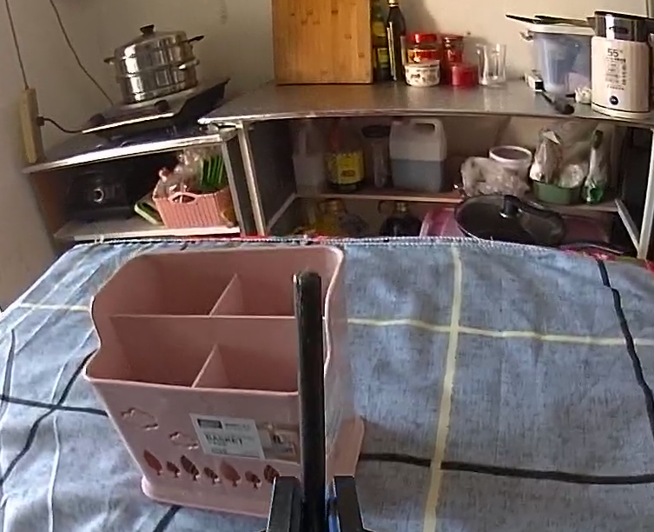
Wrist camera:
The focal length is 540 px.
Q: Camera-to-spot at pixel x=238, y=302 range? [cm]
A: 33.7 cm
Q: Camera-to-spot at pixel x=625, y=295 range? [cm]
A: 47.0 cm
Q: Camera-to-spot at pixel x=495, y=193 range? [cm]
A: 143.7 cm
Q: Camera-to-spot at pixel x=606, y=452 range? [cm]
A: 31.6 cm
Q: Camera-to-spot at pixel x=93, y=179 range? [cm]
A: 159.4 cm
